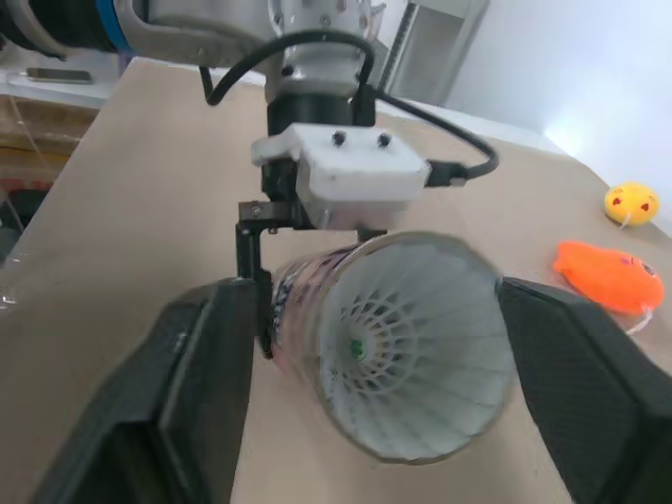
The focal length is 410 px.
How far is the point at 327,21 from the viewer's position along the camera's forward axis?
20.3 centimetres

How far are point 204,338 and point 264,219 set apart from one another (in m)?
0.134

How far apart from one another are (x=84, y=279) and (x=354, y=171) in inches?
8.19

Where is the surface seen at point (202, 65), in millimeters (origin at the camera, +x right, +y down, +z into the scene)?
(-74, -103, 226)

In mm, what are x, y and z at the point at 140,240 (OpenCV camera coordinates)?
(-144, -9, 303)

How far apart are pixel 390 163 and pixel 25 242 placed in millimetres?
258

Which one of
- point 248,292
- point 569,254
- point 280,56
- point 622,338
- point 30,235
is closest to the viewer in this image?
point 622,338

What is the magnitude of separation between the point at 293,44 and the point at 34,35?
144 millimetres

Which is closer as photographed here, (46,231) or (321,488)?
(321,488)

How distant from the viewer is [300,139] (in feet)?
0.544

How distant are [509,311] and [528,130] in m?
0.874

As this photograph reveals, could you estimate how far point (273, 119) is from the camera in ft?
0.711

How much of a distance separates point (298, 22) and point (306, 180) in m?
0.097

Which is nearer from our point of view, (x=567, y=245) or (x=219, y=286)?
(x=219, y=286)

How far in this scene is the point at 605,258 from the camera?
403 millimetres

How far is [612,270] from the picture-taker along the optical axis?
39.2cm

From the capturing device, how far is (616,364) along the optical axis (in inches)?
2.45

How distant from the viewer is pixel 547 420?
79mm

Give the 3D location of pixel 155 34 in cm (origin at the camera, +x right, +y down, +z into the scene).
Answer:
(-9.2, -11.1, 20.8)

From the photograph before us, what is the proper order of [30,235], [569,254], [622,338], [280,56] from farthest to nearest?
[569,254], [30,235], [280,56], [622,338]

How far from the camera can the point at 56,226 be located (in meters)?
0.292

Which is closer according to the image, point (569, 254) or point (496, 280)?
point (496, 280)

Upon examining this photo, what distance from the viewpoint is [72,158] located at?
0.360 m
